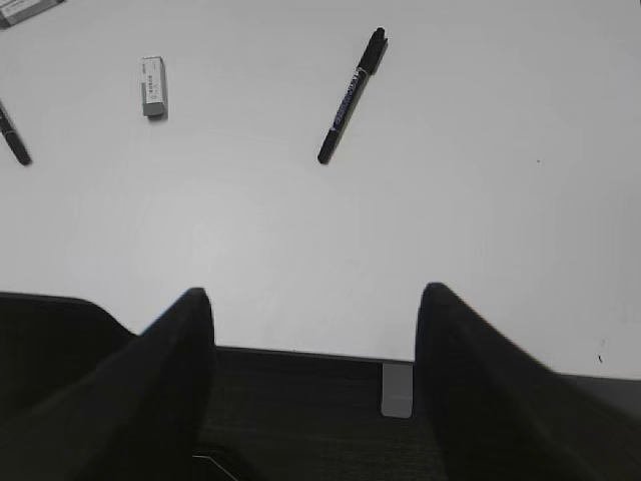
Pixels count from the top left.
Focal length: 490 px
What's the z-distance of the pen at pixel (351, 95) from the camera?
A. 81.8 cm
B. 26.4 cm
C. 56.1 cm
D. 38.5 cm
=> D.
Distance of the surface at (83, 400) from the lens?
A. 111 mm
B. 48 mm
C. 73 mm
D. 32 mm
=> C.
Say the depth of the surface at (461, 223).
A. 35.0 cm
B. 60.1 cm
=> A.
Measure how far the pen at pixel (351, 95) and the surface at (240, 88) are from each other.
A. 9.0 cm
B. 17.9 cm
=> A.
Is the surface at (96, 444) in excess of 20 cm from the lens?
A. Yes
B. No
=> B.
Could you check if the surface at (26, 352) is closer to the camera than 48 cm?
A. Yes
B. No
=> B.
